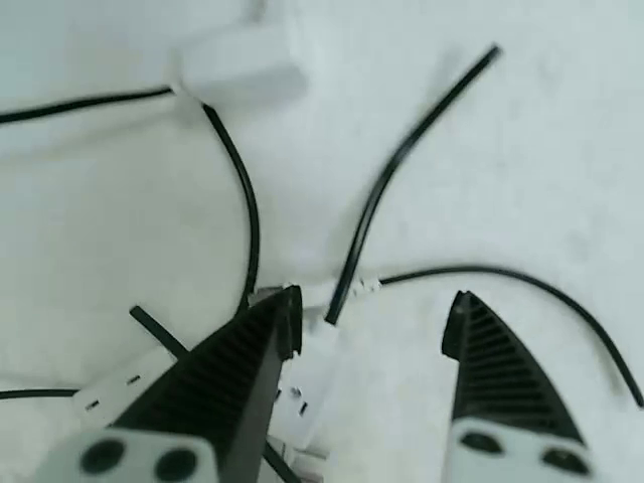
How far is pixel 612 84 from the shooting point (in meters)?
0.176

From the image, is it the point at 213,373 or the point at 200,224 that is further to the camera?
the point at 200,224

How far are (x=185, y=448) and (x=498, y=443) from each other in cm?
5.1

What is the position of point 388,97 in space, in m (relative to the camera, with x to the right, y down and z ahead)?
(0.030, -0.058, 0.192)

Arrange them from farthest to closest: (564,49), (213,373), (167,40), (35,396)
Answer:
(35,396)
(167,40)
(564,49)
(213,373)

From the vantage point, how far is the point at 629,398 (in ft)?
0.605

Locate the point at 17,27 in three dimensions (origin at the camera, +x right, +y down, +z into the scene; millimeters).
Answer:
(-149, -103, 227)

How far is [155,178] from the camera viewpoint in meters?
0.217

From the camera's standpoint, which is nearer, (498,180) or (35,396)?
(498,180)

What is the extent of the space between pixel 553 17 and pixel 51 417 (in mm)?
305

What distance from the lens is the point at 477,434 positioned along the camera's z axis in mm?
77

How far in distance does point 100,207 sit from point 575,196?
213mm

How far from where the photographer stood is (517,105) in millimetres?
183

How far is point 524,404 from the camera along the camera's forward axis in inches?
3.39

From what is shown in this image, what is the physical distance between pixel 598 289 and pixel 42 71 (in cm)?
27.0

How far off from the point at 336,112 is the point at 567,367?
14.3 centimetres

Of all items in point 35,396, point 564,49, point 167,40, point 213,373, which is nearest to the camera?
point 213,373

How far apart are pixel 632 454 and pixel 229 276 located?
187 mm

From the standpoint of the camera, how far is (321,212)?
0.663ft

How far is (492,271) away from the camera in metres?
0.187

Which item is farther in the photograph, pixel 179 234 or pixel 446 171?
pixel 179 234

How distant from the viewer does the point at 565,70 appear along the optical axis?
0.586 feet

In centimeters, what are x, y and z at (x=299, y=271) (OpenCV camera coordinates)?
(-0.8, 1.7, 20.7)
